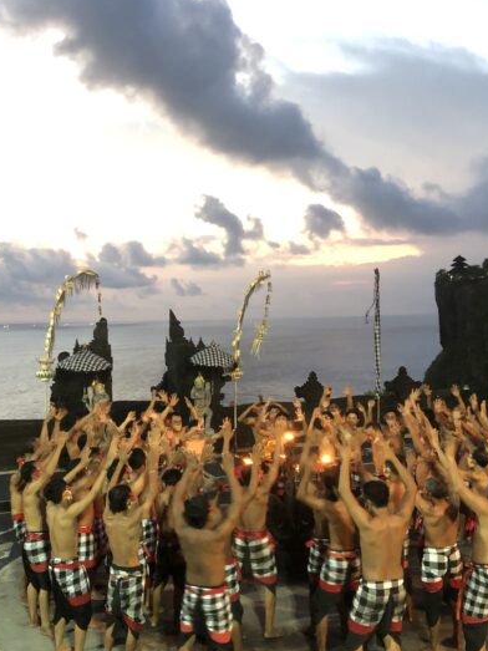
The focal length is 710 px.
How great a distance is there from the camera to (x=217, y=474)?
59.8 ft

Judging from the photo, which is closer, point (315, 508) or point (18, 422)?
point (315, 508)

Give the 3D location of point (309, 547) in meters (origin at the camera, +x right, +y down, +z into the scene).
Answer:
(0.86, 2.93, 9.19)

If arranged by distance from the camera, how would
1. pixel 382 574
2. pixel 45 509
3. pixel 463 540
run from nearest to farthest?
pixel 382 574 → pixel 45 509 → pixel 463 540

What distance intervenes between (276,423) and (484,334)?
57.8 m

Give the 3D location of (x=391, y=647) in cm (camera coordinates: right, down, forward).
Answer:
(146, 319, 679)

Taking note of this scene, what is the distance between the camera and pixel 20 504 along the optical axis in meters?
9.41

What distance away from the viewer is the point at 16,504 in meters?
9.42

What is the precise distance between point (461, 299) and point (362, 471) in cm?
6300

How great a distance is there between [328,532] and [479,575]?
1.81 meters

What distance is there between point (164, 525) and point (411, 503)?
333 cm

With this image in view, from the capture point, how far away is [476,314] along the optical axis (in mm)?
65868

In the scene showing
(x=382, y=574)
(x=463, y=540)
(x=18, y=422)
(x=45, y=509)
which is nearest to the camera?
(x=382, y=574)

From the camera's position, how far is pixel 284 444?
34.5 feet

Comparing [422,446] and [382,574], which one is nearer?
[382,574]

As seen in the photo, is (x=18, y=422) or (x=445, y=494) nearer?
(x=445, y=494)

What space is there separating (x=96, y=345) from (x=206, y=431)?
31.7 feet

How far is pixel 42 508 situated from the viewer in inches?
342

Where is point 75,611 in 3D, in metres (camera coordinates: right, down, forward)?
(-1.86, 3.16, 7.67)

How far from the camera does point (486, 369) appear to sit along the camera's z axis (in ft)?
173

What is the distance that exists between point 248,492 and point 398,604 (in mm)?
1981

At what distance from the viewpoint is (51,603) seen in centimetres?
933

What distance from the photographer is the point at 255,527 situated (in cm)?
856
